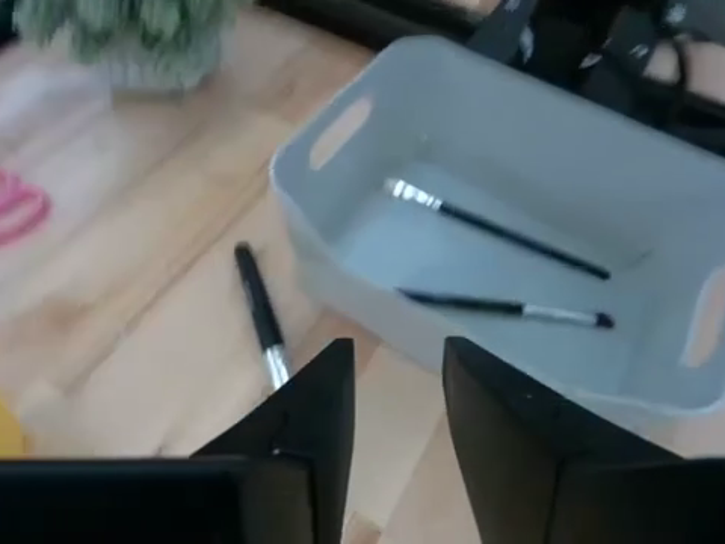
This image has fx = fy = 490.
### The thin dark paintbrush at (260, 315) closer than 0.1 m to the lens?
no

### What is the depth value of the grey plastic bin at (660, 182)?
In this image, the depth of the grey plastic bin at (660, 182) is roughly 0.251 m.

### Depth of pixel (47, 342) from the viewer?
From the viewpoint of this photo, pixel (47, 342) is 0.243 m away.

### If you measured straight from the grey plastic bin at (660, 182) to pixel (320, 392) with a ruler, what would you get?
The distance of the grey plastic bin at (660, 182) from pixel (320, 392) is about 0.246 m.

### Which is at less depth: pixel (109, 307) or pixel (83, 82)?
Comparing pixel (109, 307) and pixel (83, 82), the smaller distance from the camera belongs to pixel (109, 307).

